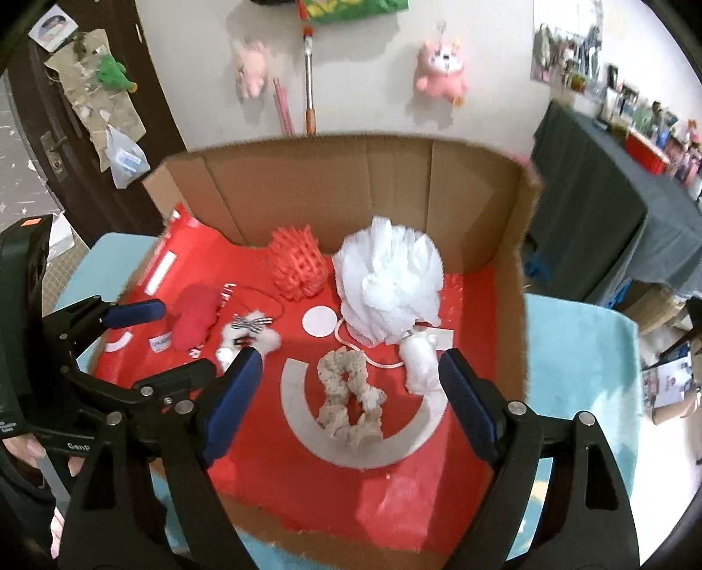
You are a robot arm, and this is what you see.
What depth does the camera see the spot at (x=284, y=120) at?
about 1006 mm
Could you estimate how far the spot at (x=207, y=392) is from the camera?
about 78 mm
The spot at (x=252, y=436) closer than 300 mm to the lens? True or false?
true
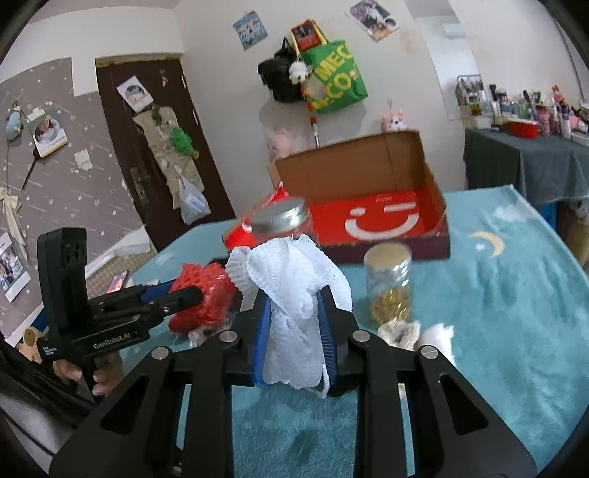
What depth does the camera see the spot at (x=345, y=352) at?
about 71 mm
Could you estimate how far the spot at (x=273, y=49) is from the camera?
about 1123 mm
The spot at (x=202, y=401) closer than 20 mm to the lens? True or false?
false
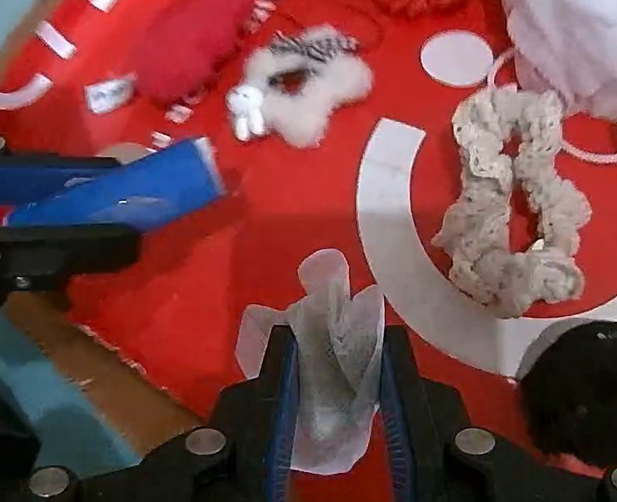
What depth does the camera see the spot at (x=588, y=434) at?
about 111 mm
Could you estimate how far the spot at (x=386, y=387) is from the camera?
about 105 mm
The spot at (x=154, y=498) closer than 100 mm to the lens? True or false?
true
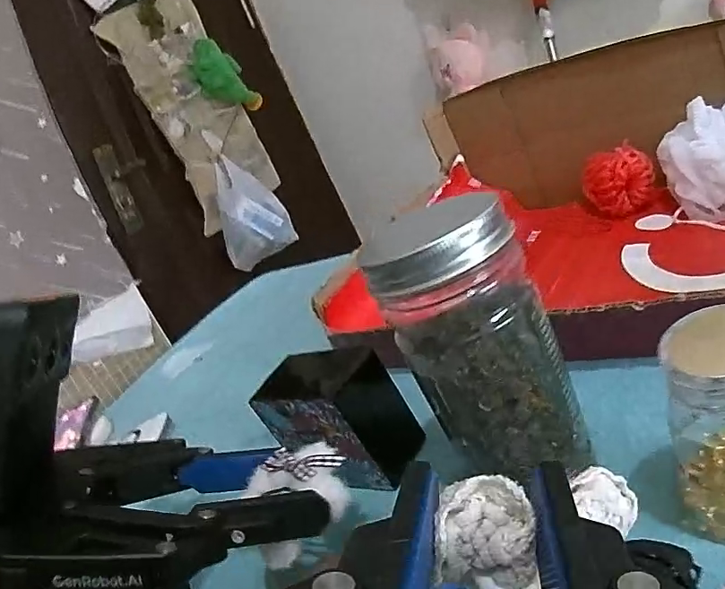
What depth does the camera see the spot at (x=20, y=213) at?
about 1147 mm
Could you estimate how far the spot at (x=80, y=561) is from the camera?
about 150 mm
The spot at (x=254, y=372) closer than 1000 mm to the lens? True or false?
true
